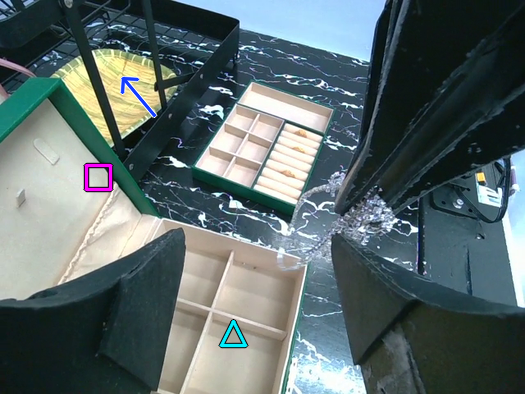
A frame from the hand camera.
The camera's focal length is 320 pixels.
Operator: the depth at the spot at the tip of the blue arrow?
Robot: 19.7 inches.
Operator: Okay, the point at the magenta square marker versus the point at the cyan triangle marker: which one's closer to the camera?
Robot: The point at the magenta square marker.
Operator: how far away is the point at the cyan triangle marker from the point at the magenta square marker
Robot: 8.2 inches.
